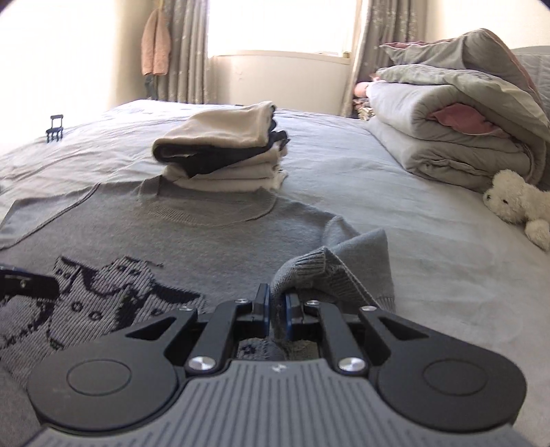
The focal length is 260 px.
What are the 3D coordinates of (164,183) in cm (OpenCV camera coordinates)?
(-16.9, -6.7, 35.3)

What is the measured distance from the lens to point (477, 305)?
0.661 ft

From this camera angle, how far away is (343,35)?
1.88 metres

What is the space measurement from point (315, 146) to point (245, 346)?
598 millimetres

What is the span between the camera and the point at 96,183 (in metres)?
0.36

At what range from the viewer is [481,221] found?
360 mm

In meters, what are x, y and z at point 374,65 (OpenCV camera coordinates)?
(0.841, -1.408, 1.778)

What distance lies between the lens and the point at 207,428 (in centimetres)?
3.6

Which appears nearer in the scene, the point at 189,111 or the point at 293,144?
the point at 293,144

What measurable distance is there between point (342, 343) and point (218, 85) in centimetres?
263.5

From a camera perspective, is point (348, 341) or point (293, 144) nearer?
point (348, 341)

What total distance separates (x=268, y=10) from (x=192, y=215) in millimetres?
2582

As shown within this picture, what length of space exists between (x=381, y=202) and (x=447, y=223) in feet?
0.39

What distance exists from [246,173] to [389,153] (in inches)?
21.13

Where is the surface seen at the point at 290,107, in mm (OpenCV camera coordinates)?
(129, -1133, 2206)

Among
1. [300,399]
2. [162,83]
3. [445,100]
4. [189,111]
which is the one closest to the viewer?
[300,399]

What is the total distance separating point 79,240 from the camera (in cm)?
22.8

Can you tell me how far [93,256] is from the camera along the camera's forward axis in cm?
21.1

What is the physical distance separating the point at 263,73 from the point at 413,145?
203.8 cm

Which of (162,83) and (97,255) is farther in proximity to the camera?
(162,83)

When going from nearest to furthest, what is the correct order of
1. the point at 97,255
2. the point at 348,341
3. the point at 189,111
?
the point at 348,341 < the point at 97,255 < the point at 189,111

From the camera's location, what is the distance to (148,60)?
5.794 feet

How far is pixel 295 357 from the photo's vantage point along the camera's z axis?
0.447 feet
